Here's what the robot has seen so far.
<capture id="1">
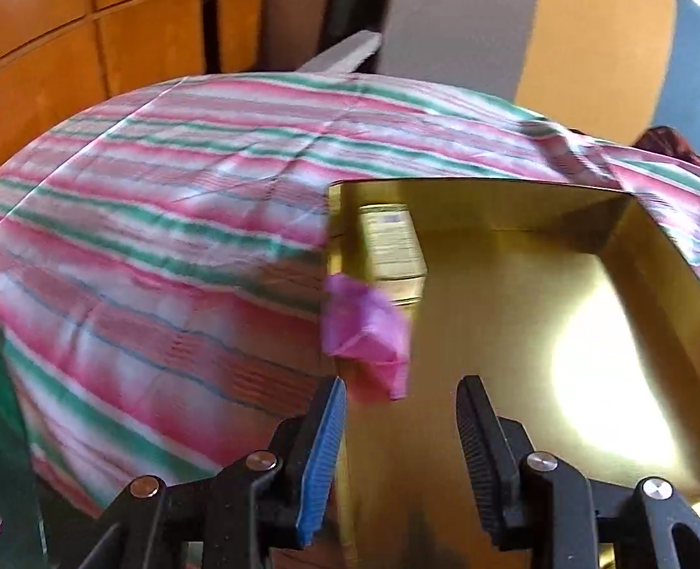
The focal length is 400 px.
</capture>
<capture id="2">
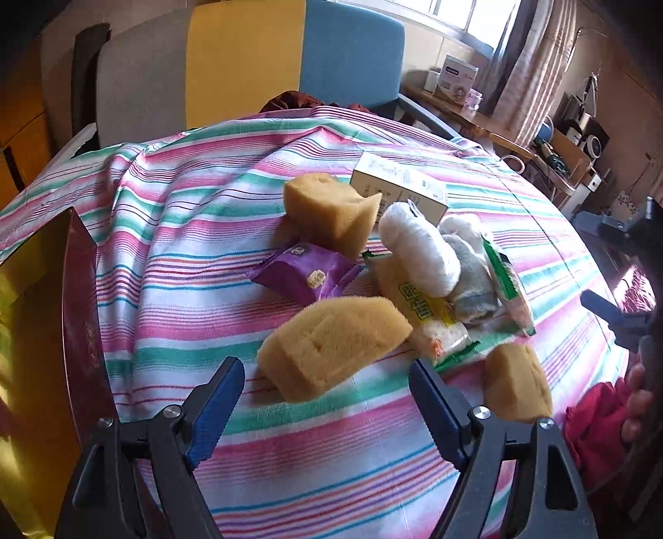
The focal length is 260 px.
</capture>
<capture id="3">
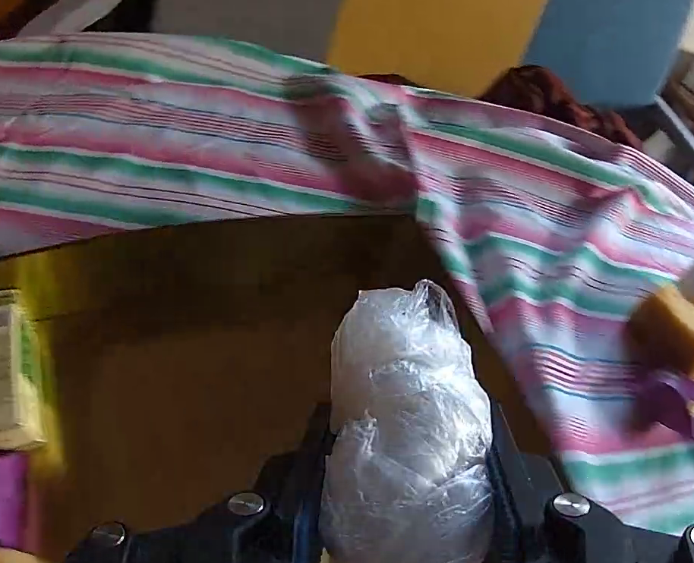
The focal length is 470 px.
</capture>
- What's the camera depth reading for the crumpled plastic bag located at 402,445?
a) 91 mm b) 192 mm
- a
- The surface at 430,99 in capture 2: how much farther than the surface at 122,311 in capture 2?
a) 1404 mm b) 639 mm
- b
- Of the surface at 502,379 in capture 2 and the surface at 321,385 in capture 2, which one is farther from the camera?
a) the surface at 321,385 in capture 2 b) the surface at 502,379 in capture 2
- b
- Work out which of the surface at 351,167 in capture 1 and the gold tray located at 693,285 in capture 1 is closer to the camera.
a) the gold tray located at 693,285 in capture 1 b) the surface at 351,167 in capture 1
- a
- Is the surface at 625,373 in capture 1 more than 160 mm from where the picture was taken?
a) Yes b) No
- a
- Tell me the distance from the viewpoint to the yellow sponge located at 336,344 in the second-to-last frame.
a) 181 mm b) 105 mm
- b
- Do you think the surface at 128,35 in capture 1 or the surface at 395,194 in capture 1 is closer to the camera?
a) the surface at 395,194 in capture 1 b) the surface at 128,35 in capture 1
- a
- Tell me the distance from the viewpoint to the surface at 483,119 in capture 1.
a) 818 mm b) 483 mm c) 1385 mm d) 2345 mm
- b
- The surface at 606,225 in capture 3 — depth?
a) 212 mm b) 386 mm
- b
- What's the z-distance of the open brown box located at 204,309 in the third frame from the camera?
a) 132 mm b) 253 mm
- b
